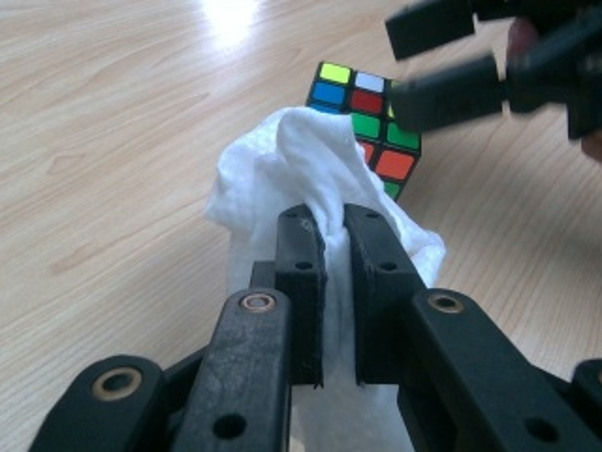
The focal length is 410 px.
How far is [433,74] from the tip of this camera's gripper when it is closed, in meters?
0.086

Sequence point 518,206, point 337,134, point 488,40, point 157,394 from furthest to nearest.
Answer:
point 488,40, point 518,206, point 337,134, point 157,394

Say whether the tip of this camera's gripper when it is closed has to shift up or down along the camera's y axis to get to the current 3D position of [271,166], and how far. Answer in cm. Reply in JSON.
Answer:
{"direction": "up", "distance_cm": 2.1}

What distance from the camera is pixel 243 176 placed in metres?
0.109

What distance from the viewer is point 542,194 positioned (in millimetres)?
266

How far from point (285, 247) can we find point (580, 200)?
0.261 metres

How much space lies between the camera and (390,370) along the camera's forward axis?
0.079 metres

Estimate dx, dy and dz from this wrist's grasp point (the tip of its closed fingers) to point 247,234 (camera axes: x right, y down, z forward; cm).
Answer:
(-2.2, -0.4, 0.1)

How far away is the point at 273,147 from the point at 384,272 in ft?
0.162

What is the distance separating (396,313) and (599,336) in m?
0.187

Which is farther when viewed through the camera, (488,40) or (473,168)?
(488,40)

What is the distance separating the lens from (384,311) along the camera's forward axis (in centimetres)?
7.7

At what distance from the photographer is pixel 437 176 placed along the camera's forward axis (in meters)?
0.260

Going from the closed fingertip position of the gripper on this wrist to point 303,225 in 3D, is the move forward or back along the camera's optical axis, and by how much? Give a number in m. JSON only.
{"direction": "back", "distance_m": 0.019}

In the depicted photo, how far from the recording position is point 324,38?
34.4 cm

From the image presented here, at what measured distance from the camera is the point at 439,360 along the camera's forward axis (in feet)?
0.196

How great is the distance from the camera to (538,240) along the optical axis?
24.0cm

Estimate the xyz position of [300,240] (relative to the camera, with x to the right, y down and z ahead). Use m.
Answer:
(0.000, 0.003, 0.088)

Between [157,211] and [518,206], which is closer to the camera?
[157,211]

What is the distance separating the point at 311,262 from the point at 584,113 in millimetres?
114

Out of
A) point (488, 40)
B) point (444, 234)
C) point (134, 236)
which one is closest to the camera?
point (134, 236)

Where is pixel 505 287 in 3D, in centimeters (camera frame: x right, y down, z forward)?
(10.6, 3.2, 21.4)

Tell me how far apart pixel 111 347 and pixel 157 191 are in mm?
86

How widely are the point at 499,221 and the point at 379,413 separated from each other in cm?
19.2

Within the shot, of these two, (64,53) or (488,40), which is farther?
(488,40)

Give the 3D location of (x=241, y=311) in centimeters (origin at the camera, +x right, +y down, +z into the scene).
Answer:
(-1.0, 1.4, 6.9)

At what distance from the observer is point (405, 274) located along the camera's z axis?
0.249ft
